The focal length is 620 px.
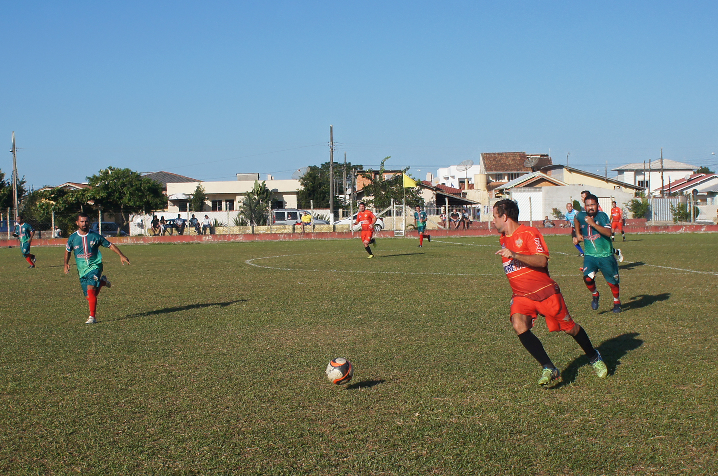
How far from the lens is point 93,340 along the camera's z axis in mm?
8047

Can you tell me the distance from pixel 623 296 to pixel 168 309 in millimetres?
7965

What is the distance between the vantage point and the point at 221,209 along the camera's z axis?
69500mm

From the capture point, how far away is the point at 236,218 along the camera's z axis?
1916 inches

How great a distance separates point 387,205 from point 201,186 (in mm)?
27227

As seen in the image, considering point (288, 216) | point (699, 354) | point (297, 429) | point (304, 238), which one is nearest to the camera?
point (297, 429)

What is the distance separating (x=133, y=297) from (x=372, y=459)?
30.3 ft

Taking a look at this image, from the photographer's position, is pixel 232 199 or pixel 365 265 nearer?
pixel 365 265

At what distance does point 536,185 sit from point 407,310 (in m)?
52.1

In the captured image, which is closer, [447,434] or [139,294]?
[447,434]

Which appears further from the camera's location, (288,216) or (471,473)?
(288,216)

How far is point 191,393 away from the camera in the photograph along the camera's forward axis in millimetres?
5617

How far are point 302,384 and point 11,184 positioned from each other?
2372 inches

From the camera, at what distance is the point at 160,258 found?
2367cm

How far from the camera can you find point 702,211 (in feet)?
175

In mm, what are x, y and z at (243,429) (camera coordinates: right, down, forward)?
(-876, 1452, 4652)

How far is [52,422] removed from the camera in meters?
4.93

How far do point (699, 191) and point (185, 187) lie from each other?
6005 centimetres

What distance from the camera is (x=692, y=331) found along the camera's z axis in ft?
25.2

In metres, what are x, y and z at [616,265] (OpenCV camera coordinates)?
(4.04, 0.44, 9.66)

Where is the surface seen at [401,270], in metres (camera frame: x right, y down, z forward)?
(1.11, 0.86, 16.16)

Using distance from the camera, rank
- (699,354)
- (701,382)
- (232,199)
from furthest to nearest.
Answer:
(232,199), (699,354), (701,382)

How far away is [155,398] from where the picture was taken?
548 cm
